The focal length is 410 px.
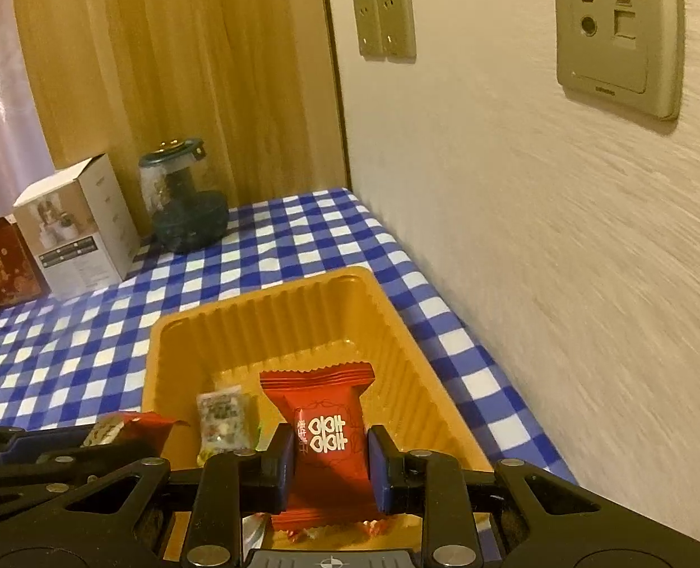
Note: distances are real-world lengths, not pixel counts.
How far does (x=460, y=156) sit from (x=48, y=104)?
649mm

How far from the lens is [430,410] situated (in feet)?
0.88

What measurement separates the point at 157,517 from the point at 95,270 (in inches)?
23.93

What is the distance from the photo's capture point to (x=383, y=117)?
52.7cm

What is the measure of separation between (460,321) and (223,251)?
36.9 cm

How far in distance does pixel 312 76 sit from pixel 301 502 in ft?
2.23

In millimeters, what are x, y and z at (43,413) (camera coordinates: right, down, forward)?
(-349, 138, 369)

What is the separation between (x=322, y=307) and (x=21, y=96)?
157.3cm

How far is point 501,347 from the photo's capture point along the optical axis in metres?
0.36

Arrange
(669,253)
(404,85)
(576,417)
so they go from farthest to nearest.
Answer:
(404,85), (576,417), (669,253)

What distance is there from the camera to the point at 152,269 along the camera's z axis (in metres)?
0.60

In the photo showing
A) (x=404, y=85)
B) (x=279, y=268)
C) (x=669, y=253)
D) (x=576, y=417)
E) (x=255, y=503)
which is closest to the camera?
(x=255, y=503)

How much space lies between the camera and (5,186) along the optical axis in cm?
124.5

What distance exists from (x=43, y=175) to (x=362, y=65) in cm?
141.8

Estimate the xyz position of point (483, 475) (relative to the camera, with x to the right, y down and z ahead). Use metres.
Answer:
(0.032, 0.044, 0.088)

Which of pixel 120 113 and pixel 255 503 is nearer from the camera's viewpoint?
pixel 255 503

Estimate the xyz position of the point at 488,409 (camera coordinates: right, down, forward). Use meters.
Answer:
(0.117, 0.102, 0.326)

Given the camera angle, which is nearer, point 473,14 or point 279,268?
point 473,14

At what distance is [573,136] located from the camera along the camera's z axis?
0.22m

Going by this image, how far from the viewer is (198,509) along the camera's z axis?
0.06 m

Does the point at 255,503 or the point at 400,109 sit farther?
the point at 400,109

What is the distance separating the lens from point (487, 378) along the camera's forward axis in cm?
35.2

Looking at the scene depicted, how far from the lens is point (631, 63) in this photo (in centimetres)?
14.9
